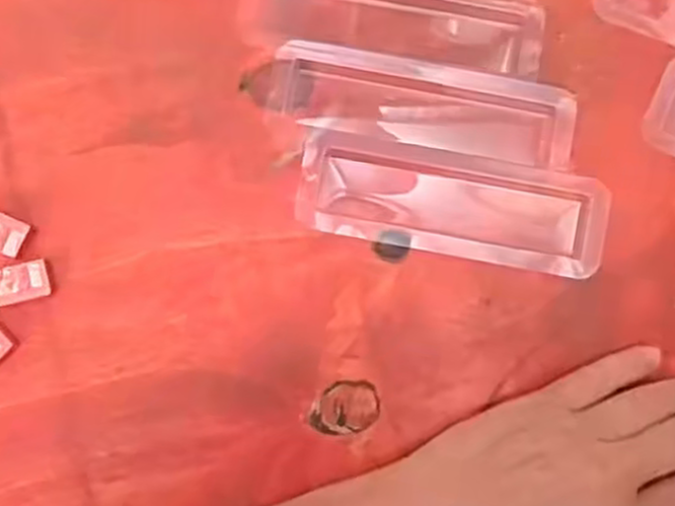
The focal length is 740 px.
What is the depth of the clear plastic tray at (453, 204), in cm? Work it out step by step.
Edge pixels: (303, 177), (605, 231)
Real span ≈ 14.1 cm
Span in the image = √((605 − 303)² + (231 − 177)²) = 307 px
Depth = focal length × real span ÷ span in the image = 740 × 14.1 ÷ 307 = 34.0 cm
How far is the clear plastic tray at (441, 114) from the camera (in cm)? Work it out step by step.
Edge pixels: (273, 75), (575, 130)
Real span ≈ 14.1 cm
Span in the image = √((575 − 273)² + (130 − 75)²) = 307 px
Depth = focal length × real span ÷ span in the image = 740 × 14.1 ÷ 307 = 34.0 cm
